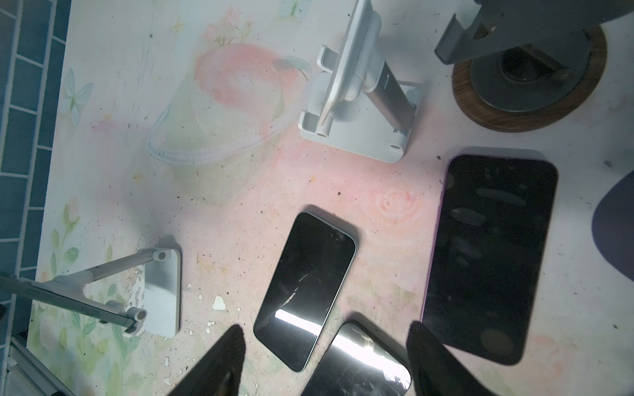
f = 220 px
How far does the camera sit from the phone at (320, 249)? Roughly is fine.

It's about 0.22 m away.

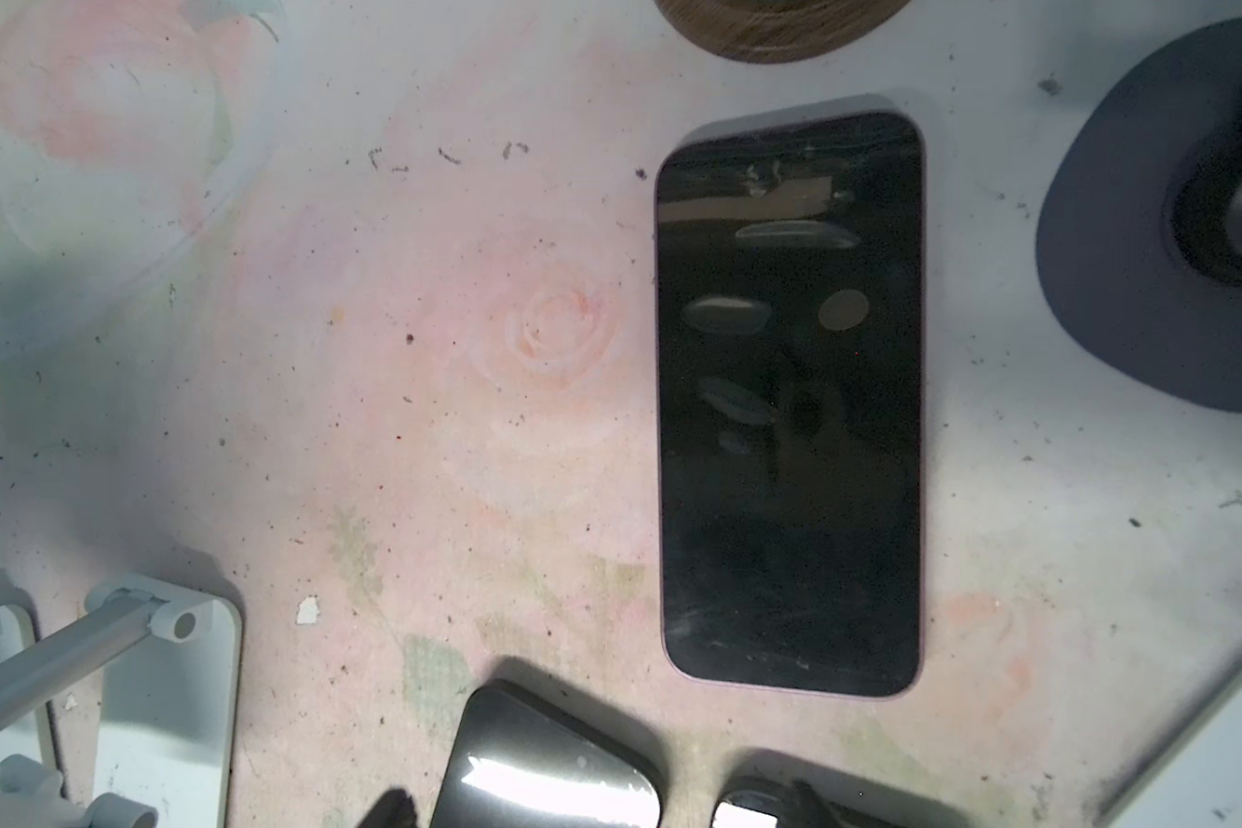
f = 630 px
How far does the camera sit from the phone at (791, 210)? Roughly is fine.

It's about 0.17 m away.

